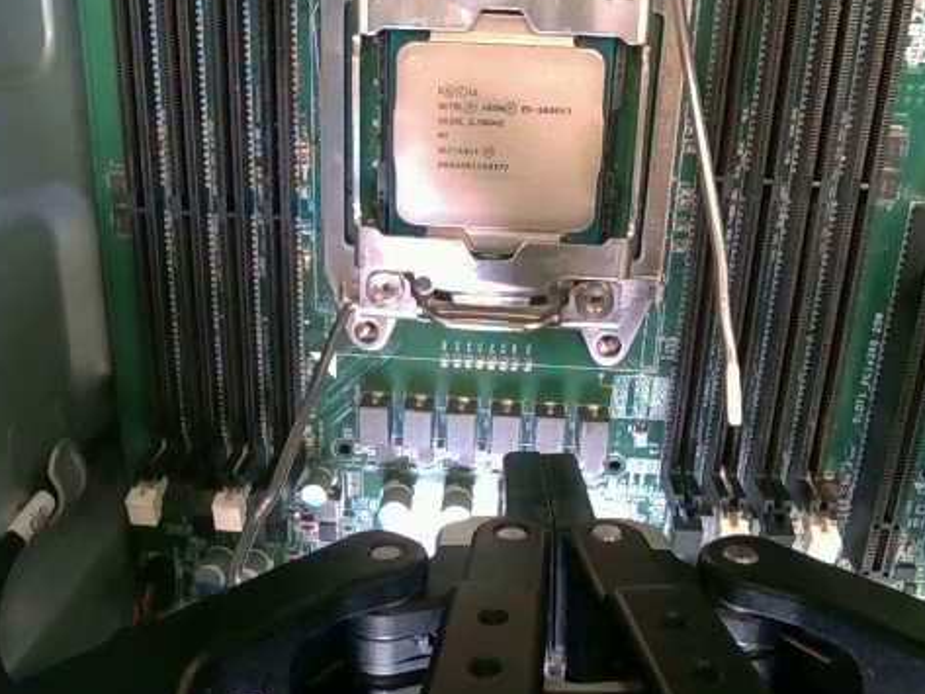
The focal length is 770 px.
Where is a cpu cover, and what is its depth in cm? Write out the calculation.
Pixel: (497, 264)
Endpoints: (320, 120), (701, 113)
Span in the image = √((701 - 320)² + (120 - 113)²) = 381 px
True span ≈ 8.0 cm
Depth = focal length · true span / span in the image = 770 · 8.0 / 381 = 16.2 cm
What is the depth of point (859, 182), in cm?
16.1
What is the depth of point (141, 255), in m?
0.17
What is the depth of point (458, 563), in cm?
10.8
